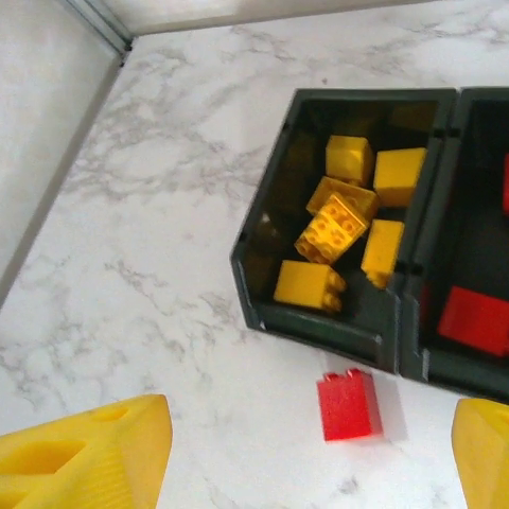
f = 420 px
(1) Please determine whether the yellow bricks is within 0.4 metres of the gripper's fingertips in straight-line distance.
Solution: Yes
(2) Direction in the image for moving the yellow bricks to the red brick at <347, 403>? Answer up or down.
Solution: Down
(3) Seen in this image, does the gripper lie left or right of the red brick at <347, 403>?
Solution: Left
